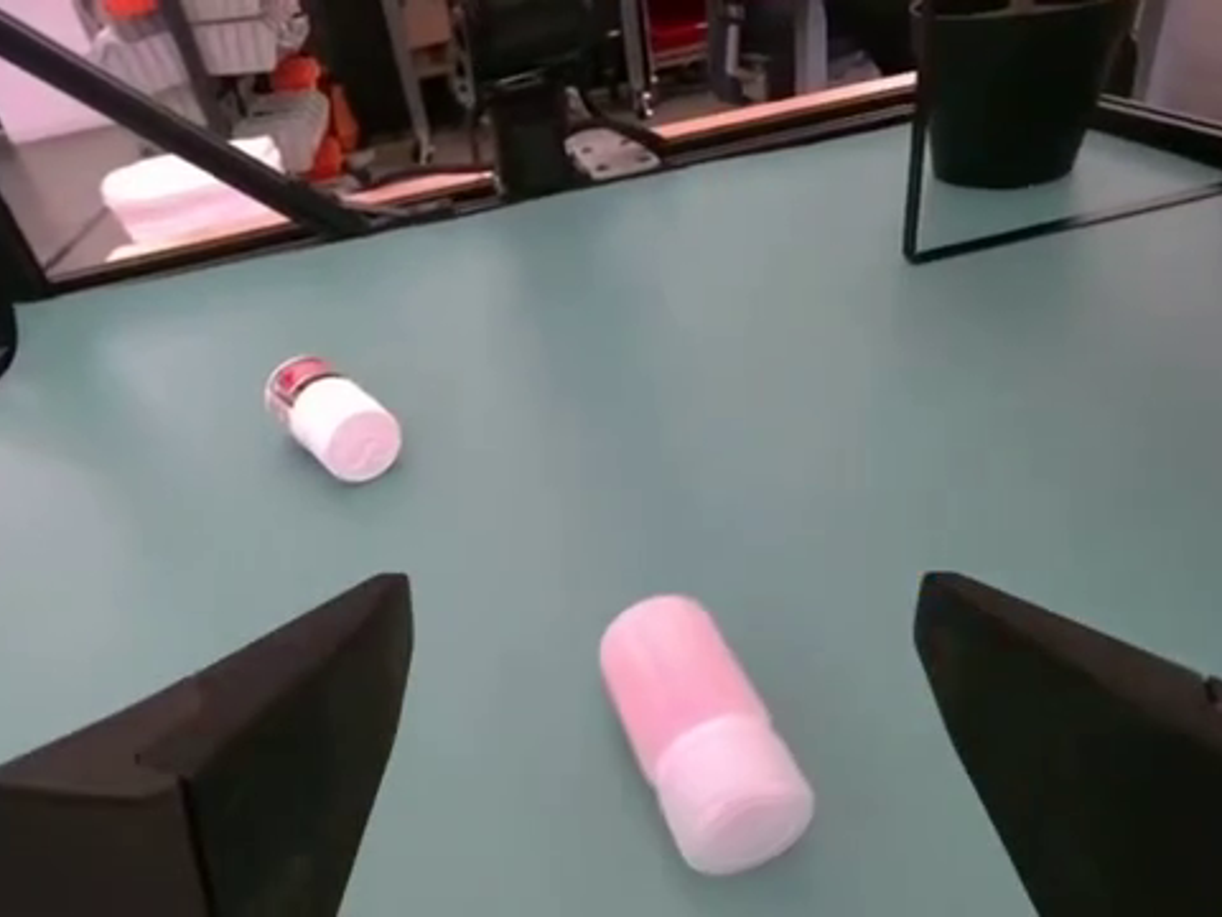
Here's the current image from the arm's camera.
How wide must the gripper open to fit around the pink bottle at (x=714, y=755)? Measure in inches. The real-world width of the pink bottle at (x=714, y=755) is close to 1.2 inches.
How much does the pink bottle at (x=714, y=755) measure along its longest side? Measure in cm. Measured end to end, the pink bottle at (x=714, y=755) is approximately 6.6 centimeters.
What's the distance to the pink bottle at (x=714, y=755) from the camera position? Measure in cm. The estimated depth of the pink bottle at (x=714, y=755) from the camera is 18.2 centimeters.
